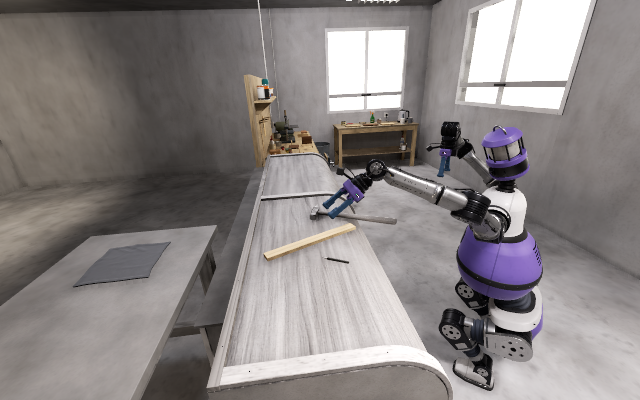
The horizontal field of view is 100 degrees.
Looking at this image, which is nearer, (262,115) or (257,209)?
(257,209)

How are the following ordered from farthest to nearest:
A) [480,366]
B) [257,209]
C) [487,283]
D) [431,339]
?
1. [431,339]
2. [480,366]
3. [487,283]
4. [257,209]

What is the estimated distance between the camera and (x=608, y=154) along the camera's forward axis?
2254 mm

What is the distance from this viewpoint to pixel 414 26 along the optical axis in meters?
4.735

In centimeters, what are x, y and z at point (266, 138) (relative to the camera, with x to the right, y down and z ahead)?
(-62.9, -72.3, 315.3)

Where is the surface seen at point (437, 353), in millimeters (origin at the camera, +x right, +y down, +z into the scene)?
(710, 928, 1621)

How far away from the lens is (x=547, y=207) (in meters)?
2.841

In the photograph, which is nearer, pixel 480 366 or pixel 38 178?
pixel 480 366

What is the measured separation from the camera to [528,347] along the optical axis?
1.195 m

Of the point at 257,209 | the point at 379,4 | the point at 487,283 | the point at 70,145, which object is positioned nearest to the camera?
the point at 257,209

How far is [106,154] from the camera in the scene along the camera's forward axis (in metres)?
4.960

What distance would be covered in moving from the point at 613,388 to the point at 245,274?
79.22 inches

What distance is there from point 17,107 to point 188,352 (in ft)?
18.673

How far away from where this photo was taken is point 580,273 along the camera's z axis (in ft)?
7.266

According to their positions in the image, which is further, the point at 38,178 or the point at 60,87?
the point at 38,178

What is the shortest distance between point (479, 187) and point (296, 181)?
3.390 meters

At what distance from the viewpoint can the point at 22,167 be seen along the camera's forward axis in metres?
4.879

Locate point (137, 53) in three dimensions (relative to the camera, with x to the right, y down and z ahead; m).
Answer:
(-3.004, -2.412, 4.414)

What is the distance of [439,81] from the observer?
4.635m

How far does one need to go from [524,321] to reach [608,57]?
8.003 ft

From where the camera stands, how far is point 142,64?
4482 mm

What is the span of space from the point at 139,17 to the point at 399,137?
4917 millimetres

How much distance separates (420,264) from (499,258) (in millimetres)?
1267
